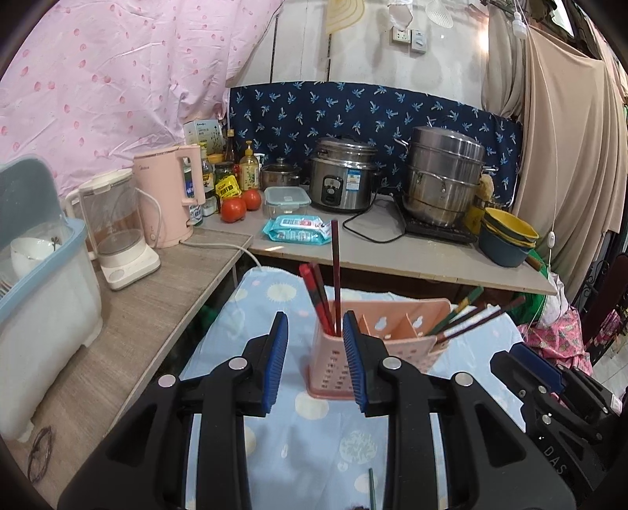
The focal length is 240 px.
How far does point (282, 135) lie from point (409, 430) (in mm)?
1180

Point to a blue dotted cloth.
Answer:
(314, 451)

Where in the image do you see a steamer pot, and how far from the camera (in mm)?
(443, 176), 647 mm

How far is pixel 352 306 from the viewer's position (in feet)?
0.94

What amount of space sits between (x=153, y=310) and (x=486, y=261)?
925mm

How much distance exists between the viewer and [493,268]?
63.0 cm

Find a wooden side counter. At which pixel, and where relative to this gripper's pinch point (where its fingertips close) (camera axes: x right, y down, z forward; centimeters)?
[118, 352], offset (-30.7, 11.9, 12.9)

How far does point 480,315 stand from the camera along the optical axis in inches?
18.70

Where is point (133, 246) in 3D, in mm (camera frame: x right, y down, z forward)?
(-398, -18, 421)

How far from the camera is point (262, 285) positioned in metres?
0.51

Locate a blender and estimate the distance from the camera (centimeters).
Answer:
[118,231], 38.3 centimeters

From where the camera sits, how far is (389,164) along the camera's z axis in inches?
40.43

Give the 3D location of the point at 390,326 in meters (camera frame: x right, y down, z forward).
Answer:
(0.106, 0.100, 0.314)

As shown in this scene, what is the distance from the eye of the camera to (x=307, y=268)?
193 mm

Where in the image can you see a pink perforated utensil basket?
[392, 345]

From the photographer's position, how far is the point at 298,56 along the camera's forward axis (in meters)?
0.89

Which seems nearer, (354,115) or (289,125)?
(354,115)

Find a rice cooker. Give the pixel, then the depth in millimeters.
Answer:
[342,180], 792 millimeters

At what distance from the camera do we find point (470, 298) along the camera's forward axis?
21.4cm

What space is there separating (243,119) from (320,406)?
1.18 meters

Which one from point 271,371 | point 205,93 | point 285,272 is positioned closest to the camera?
point 271,371

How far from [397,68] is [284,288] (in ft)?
3.68

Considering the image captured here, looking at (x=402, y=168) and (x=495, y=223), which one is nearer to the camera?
(x=495, y=223)
